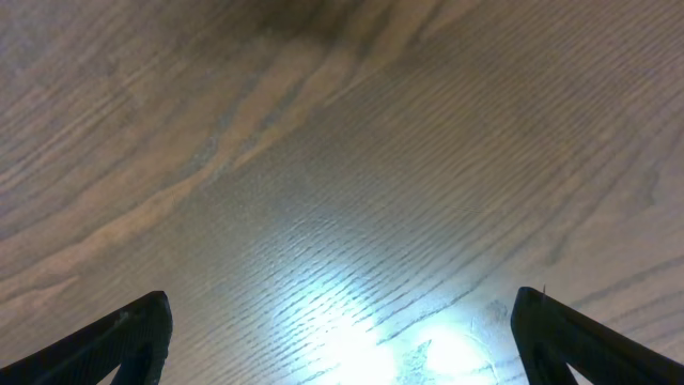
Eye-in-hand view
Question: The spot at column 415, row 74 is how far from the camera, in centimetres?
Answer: 22.6

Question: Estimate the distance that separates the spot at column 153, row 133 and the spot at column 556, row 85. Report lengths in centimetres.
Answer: 27.0

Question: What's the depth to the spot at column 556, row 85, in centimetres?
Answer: 22.6

